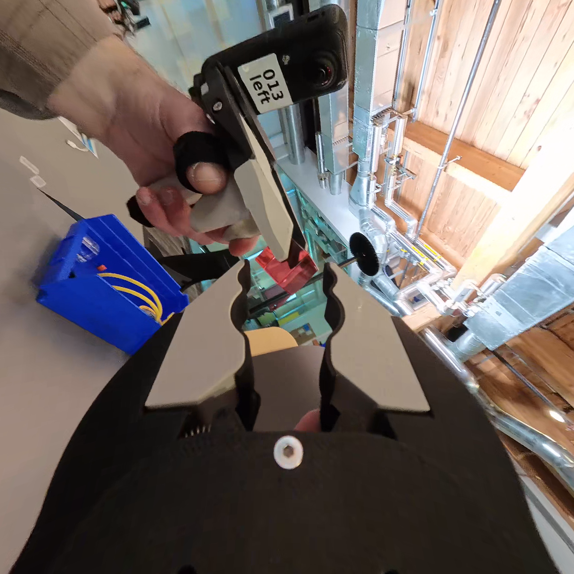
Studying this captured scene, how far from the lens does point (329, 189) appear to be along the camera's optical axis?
4354mm

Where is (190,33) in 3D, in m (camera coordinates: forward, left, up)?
(3.579, 1.437, 3.761)

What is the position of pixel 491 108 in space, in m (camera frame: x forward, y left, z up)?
(2.089, -1.770, 1.549)

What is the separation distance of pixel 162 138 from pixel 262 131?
0.251ft

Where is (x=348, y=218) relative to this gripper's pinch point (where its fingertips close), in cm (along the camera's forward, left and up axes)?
(372.4, -98.4, 109.4)

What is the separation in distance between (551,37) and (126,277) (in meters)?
2.867

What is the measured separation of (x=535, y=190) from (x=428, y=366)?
2.281 meters

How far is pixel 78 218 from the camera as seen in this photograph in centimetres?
64.3

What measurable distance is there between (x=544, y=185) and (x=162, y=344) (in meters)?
2.301

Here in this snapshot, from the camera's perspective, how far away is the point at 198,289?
13.317 ft

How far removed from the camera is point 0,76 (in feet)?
0.502

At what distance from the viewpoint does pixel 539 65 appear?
1.707 m

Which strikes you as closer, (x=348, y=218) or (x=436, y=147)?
(x=436, y=147)

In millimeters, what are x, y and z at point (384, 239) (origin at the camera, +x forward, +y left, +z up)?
(3272, -1322, 644)

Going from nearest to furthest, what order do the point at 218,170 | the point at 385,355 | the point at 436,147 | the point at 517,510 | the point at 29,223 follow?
the point at 517,510
the point at 385,355
the point at 218,170
the point at 29,223
the point at 436,147

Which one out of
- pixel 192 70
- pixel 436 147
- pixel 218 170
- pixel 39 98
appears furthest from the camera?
pixel 192 70

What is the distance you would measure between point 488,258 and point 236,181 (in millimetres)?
2677

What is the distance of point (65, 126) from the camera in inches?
32.85

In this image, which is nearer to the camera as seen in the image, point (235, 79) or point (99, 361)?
point (235, 79)

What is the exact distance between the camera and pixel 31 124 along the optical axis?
2.159 ft

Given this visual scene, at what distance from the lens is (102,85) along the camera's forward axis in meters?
0.169

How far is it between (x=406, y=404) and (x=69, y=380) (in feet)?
1.532

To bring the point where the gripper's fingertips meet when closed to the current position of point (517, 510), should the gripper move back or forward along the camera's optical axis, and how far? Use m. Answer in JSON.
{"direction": "back", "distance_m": 0.107}

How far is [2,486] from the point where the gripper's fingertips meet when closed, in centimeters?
36.1

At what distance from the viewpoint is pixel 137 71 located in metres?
0.171

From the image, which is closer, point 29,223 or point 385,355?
point 385,355

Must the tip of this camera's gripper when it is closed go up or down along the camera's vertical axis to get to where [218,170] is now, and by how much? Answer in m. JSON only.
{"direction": "up", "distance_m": 0.053}
